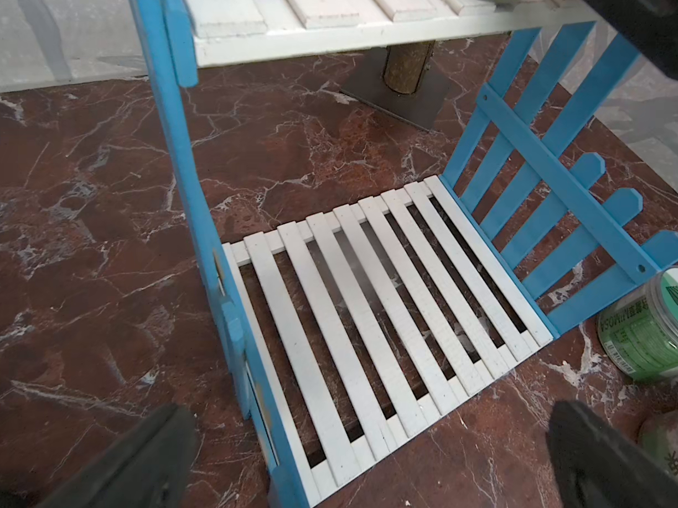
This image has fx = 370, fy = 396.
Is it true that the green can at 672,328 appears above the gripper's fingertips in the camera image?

Yes.

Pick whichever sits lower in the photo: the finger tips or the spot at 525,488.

In the photo, the spot at 525,488 appears lower than the finger tips.

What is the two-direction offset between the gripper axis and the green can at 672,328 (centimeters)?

Move 26.8 cm right and 14.8 cm down.

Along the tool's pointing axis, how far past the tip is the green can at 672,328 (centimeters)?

18.7 cm or so.

